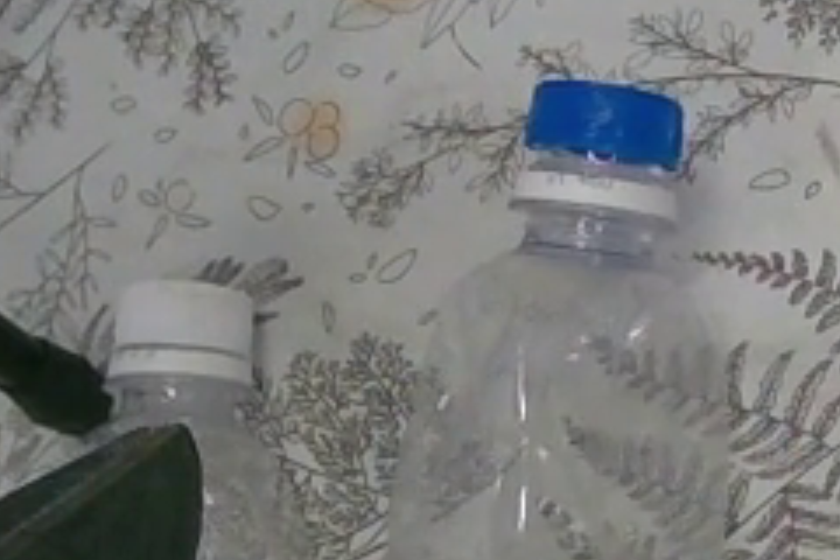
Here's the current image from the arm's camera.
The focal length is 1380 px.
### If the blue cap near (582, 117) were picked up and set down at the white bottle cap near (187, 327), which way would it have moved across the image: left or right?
left

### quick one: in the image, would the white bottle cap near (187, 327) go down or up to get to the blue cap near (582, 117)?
up

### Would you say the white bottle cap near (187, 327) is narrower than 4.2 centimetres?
yes

